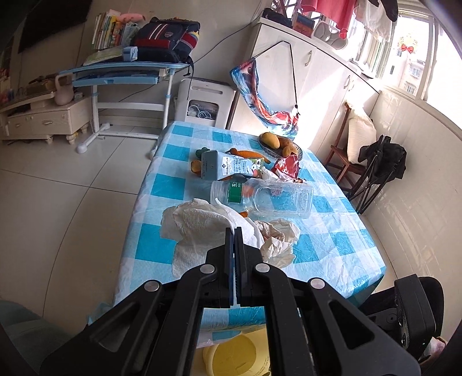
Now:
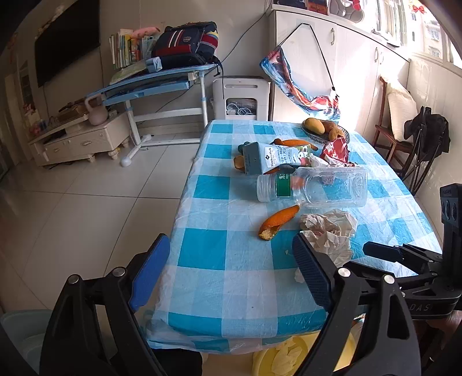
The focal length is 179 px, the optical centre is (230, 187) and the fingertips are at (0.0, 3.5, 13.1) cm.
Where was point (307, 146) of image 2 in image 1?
[260, 159]
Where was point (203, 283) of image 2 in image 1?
[159, 275]
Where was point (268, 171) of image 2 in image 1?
[222, 178]
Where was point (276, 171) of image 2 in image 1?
[229, 179]
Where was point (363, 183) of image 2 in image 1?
[308, 198]
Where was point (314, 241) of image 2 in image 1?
[260, 244]
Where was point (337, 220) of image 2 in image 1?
[282, 228]
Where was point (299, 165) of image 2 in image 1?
[251, 176]
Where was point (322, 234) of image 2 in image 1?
[267, 239]
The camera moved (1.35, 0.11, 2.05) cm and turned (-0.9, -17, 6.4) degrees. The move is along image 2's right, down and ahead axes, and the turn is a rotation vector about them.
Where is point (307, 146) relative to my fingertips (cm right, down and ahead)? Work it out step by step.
In image 1: (260, 159)
Lens distortion: small
With the camera's turn undone = (260, 159) rotated by (0.9, 17, -6.4) degrees = (315, 146)
Disparity in x = 315 - 307 = 8 px, too small to triangulate
Depth by eye ~ 28.0 cm
Right of the camera ~ 13.2 cm
Down from the camera ~ -7.1 cm
Offset = (right, down, depth) - fingertips = (13.2, -7.1, 28.0) - (0.0, 3.5, 13.1) = (13.2, -10.6, 14.9) cm
Is that point where the fingertips would close? no
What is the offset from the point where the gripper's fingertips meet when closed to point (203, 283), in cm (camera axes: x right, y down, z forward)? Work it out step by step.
In image 1: (159, 275)
Lens distortion: too large to triangulate
Depth by eye ~ 17.2 cm
Right of the camera ~ -2.9 cm
Down from the camera ~ 10.3 cm
Offset = (right, down, depth) - fingertips = (-2.9, 10.3, 17.2) - (0.0, 3.5, 13.1) = (-2.9, 6.8, 4.1) cm
Is that point where the fingertips would close? no
